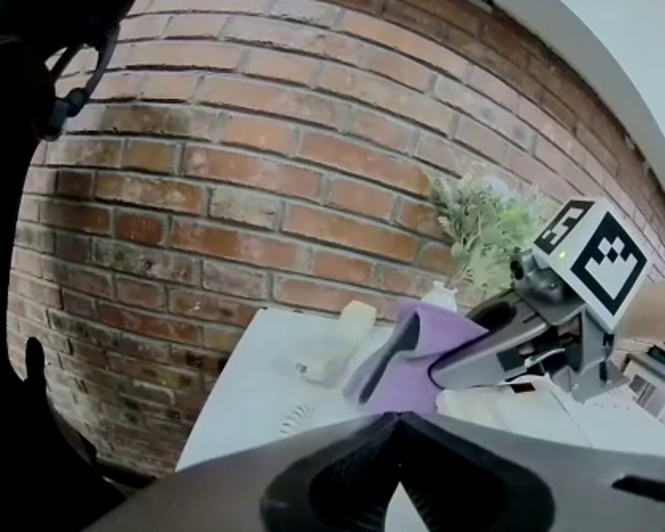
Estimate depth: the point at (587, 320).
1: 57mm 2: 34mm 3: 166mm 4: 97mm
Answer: 4
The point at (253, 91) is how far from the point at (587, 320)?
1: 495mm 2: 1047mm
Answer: 1
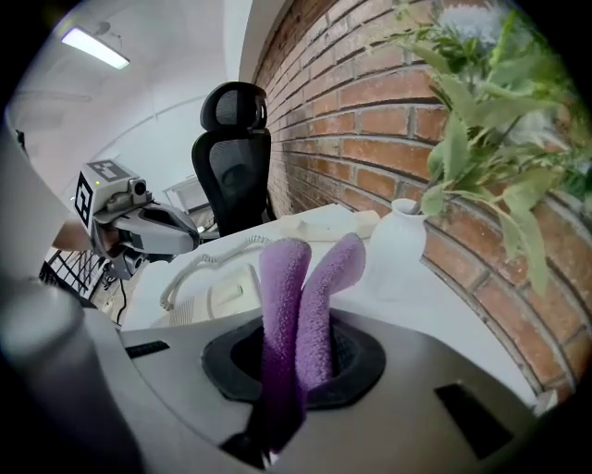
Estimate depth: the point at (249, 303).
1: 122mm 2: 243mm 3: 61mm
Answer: 1
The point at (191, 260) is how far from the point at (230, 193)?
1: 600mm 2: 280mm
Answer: 2
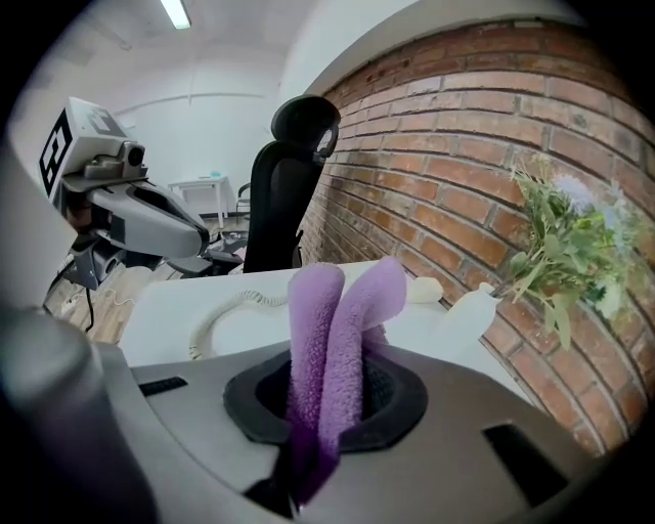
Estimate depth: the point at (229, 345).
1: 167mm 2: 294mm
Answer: 1
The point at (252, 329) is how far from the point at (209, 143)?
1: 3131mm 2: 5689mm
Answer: 1
